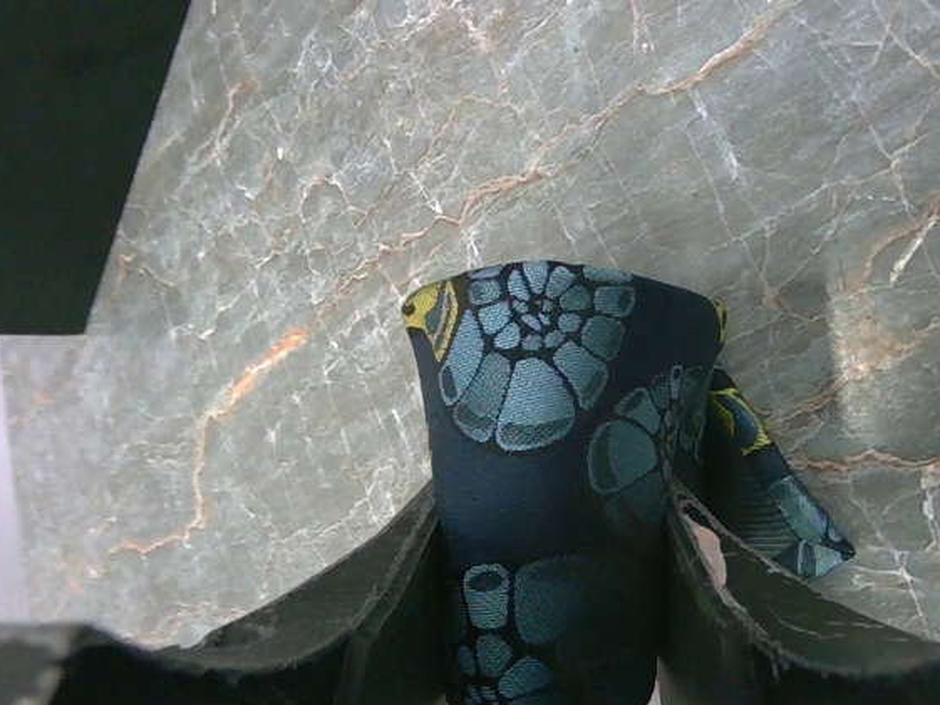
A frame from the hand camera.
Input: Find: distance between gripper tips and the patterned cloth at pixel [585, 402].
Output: 4.8 centimeters
